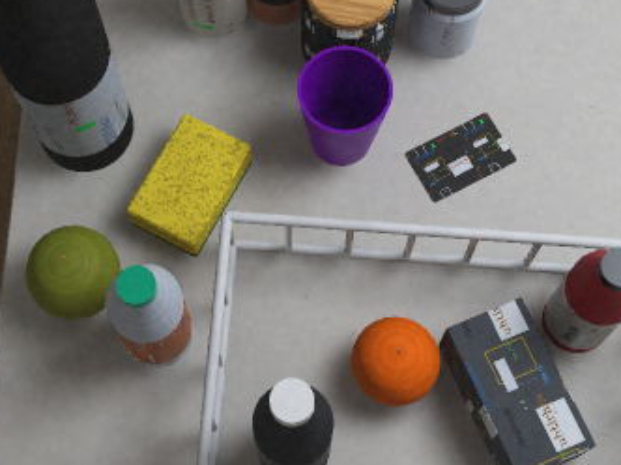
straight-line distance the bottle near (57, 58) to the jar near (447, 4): 13.8 inches
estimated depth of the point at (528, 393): 40.5 inches
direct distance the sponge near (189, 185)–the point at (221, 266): 4.2 inches
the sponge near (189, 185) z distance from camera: 43.5 inches
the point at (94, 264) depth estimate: 41.4 inches
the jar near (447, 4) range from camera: 43.0 inches
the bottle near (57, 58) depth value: 36.6 inches
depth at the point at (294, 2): 45.8 inches
